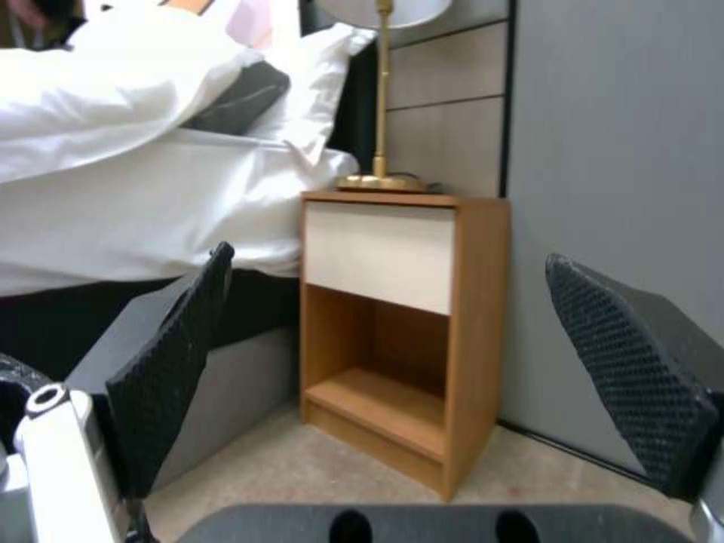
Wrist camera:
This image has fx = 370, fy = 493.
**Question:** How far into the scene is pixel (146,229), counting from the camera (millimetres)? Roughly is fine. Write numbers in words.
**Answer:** Six hundred eight millimetres.

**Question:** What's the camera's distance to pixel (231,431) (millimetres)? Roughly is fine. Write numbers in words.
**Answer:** Eight hundred twenty millimetres.

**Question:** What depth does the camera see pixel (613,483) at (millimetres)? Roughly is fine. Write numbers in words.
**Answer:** Seven hundred twenty-two millimetres.

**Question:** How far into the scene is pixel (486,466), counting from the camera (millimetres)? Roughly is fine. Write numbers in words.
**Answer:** Seven hundred sixty-four millimetres.

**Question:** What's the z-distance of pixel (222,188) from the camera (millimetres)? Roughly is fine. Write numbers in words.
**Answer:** Seven hundred thirteen millimetres.

